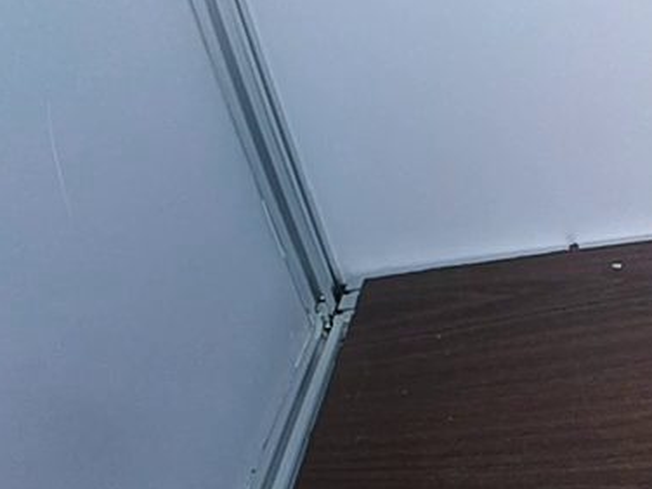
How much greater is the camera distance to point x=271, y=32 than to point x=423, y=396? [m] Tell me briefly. Depth-wise, point x=271, y=32 exceeds point x=423, y=396 by 0.106 m.
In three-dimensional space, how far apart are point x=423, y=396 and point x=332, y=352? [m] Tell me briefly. Point x=423, y=396 and point x=332, y=352 are 0.092 m apart.
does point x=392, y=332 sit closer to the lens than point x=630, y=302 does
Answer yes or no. No.
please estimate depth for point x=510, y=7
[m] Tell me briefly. The depth of point x=510, y=7 is 0.387 m.
